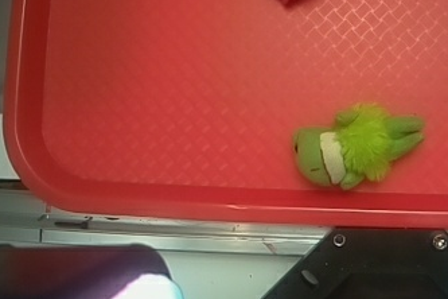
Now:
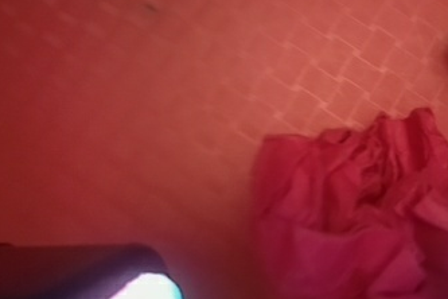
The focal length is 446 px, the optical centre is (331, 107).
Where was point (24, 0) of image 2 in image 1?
out of view
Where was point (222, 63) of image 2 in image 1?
out of view
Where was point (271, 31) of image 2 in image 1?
out of view
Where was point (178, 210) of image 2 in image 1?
out of view
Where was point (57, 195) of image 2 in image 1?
out of view
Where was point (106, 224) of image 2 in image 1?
out of view
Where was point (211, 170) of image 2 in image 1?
out of view
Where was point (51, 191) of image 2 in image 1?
out of view
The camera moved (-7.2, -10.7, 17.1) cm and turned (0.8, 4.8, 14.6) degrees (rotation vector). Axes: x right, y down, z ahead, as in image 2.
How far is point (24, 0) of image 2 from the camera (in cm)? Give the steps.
Same point in image 1: out of view, so can't triangulate
Depth ≈ 11.6 cm
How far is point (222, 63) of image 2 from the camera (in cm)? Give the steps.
Same point in image 1: out of view, so can't triangulate
Depth ≈ 11.8 cm
